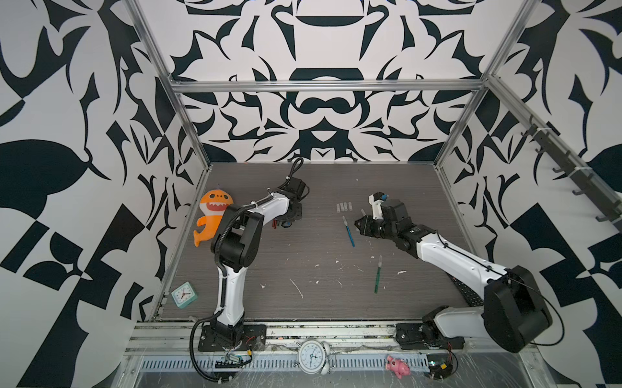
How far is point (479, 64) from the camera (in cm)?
89.8
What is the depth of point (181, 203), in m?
1.05
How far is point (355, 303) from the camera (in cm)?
82.3
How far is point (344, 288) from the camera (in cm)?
85.7
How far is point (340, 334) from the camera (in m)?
0.77
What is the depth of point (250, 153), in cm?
122.5
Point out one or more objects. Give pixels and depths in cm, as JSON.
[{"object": "green knife", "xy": [380, 263], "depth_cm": 89.7}, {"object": "small teal square clock", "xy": [184, 295], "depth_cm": 81.4}, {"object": "left circuit board wires", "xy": [234, 361], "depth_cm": 72.2}, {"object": "white alarm clock", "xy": [313, 355], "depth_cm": 68.9}, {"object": "green circuit board", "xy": [439, 369], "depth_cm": 71.4}, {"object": "black corrugated cable", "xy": [218, 310], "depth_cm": 63.4}]
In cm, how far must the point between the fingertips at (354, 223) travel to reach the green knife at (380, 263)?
18.1
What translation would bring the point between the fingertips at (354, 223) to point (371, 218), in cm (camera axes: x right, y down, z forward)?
3.4, -3.0, -9.7
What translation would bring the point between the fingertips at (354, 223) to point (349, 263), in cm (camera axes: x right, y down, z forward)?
-1.4, 15.2, 3.9
